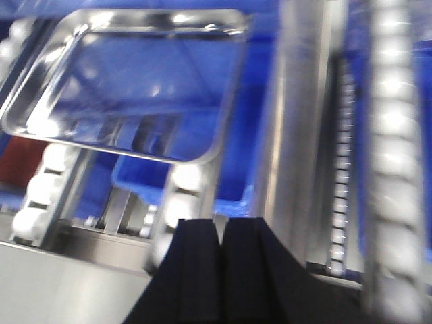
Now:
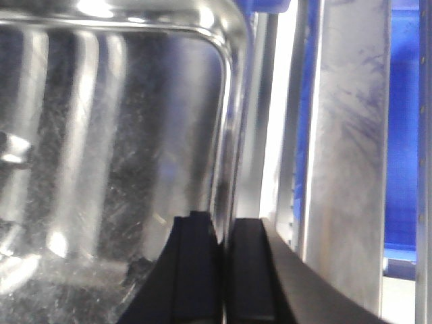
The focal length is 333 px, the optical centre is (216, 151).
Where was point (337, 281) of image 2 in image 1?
[286, 109]
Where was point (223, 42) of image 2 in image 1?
[237, 19]
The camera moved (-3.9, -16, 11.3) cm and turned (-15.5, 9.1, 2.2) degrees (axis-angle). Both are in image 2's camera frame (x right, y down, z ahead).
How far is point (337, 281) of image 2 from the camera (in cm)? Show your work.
In image 1: (286, 109)
Lens distortion: small
Corrected for the turn = (286, 109) rotated by (15.5, -9.1, -2.2) degrees = (231, 12)
Shift in y = 12 - 281 = -269 px
Pixels from centre = 12 - 151 = -139 px
Depth = (focal length * move down - pixels from centre * move ahead) / shift = (333 * (-16) - (-139) * 11.3) / (-269) = (-5328 - (-1570.7)) / (-269) = -3757.3 / (-269) = 14.0 cm
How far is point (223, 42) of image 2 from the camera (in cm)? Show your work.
In image 1: (237, 19)
Lens distortion: small
Corrected for the turn = (237, 19) rotated by (15.5, -9.1, -2.2) degrees = (175, -102)
Shift in y = -102 - 42 = -144 px
Pixels from centre = -102 - 151 = -253 px
Depth = (focal length * move down - pixels from centre * move ahead) / shift = (333 * (-16) - (-253) * 11.3) / (-144) = (-5328 - (-2858.9)) / (-144) = -2469.1 / (-144) = 17.1 cm
